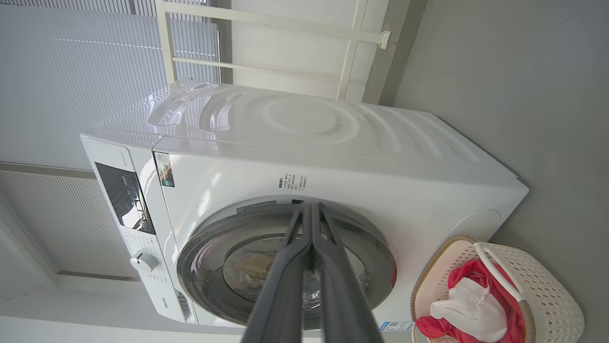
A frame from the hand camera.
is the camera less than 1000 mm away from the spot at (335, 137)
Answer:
Yep
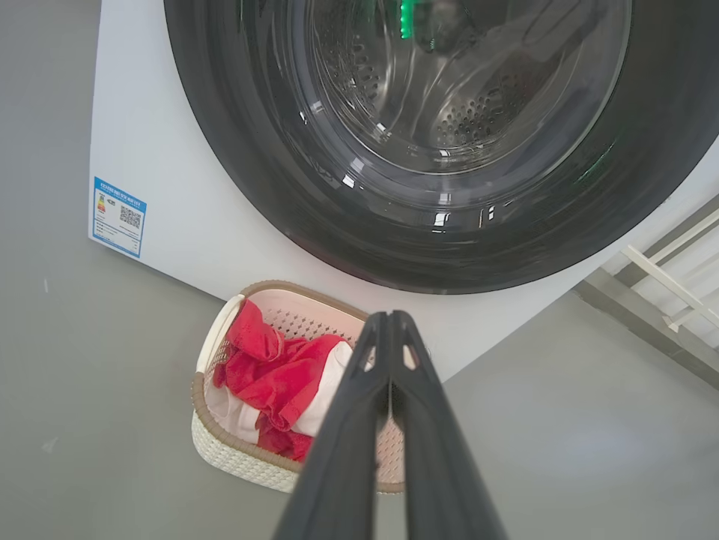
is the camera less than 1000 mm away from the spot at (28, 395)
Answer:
Yep
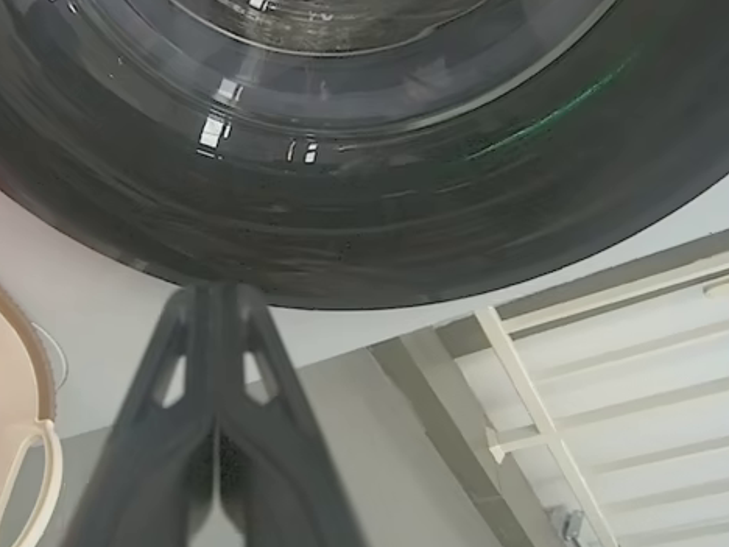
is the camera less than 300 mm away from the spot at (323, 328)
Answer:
Nope
